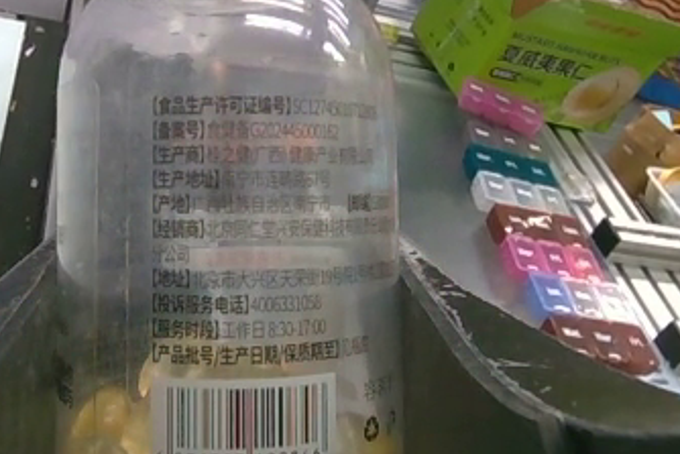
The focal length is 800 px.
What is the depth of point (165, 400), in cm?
9.8
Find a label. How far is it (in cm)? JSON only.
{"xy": [214, 424], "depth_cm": 9.6}
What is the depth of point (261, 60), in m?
0.102
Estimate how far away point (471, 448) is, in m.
0.084
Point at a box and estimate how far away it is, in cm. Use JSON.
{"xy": [581, 53], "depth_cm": 84.9}
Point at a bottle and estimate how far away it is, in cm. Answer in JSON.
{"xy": [231, 359], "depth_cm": 9.8}
